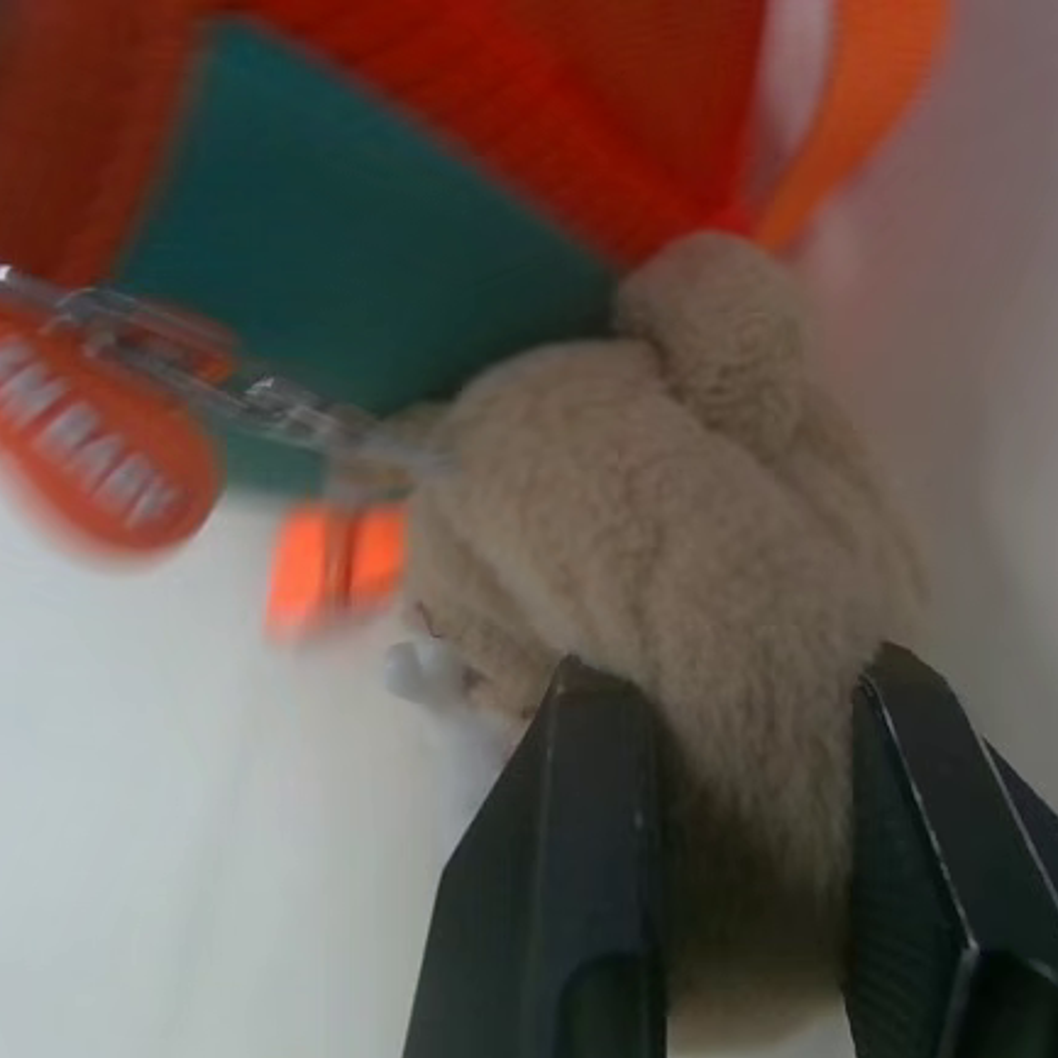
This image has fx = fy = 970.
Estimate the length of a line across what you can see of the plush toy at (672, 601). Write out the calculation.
True size ~ 5.5 cm
Edge pixels: (508, 359), (849, 860)
Apparent size = sqrt((849 - 508)**2 + (860 - 359)**2) = 606 px
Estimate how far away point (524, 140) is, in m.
0.081
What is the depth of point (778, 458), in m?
0.098
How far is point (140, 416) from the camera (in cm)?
7.2
